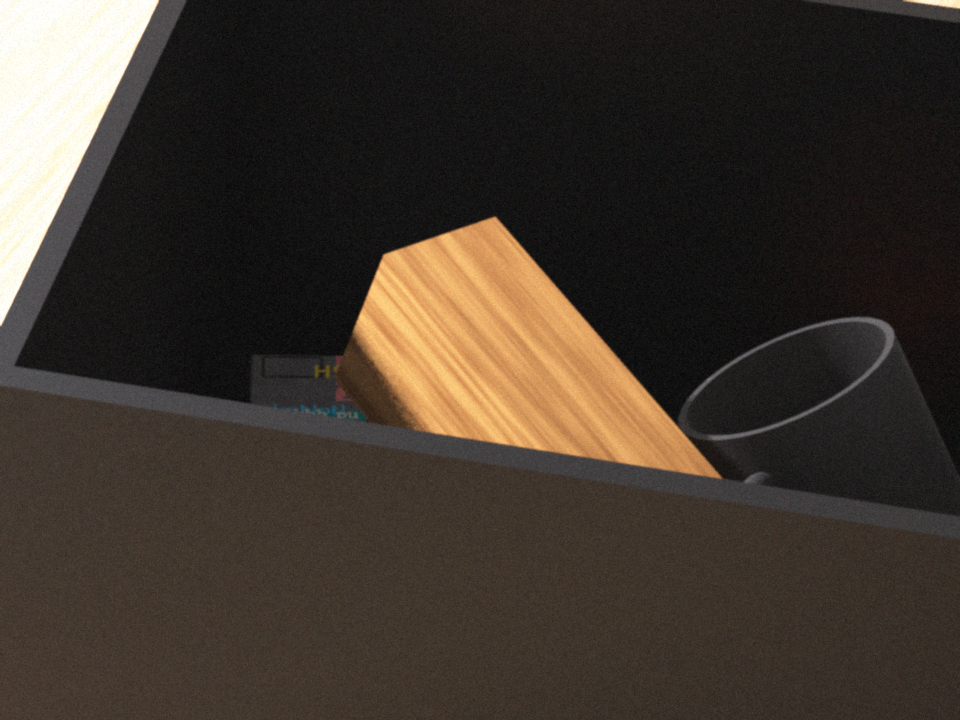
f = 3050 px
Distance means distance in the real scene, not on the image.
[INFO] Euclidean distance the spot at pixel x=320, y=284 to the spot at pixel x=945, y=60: 11 in
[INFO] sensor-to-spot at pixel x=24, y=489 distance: 39 in
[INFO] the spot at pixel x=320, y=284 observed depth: 51 in
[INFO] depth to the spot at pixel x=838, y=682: 39 in
